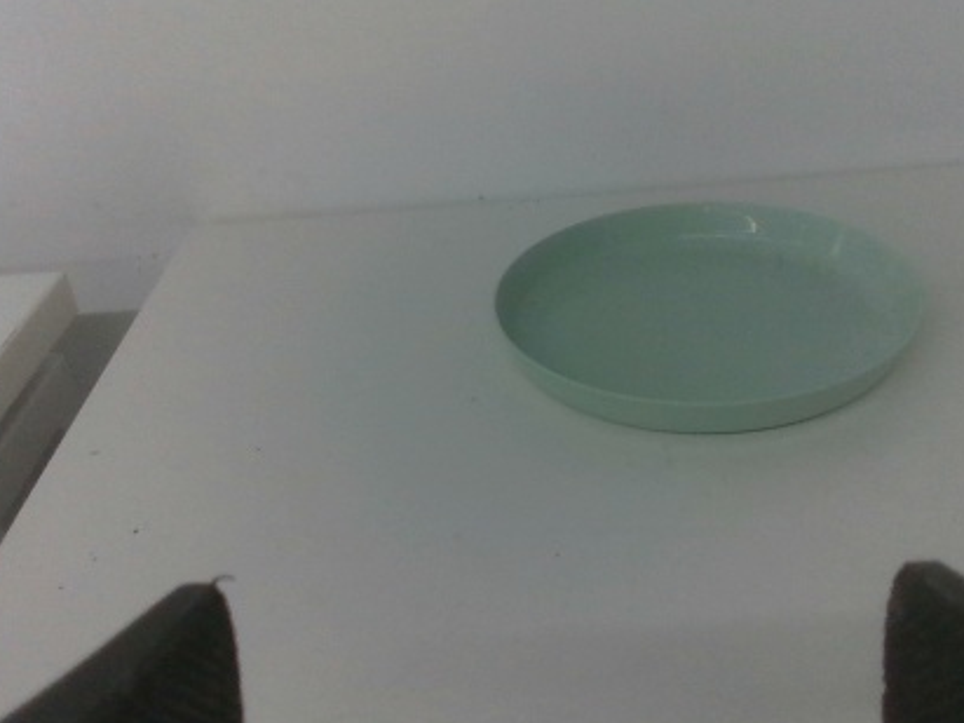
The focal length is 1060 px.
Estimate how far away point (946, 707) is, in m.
0.10
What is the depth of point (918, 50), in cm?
58.3
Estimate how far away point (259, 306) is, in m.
0.53
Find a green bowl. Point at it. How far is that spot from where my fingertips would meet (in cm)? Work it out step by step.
Where the fingertips would meet: at (572, 638), depth ≈ 11.9 cm
Green bowl: at (711, 311), depth ≈ 48.3 cm
Ahead = object depth − fingertip depth = 48.3 − 11.9 = 36.4 cm
Right of the fingertips ≈ 7.5 cm
Down from the fingertips ≈ -6.2 cm
Straight-line distance = √(ahead² + right² + down²) = √(36.4² + 7.5² + (-6.2)²) = 37.7 cm
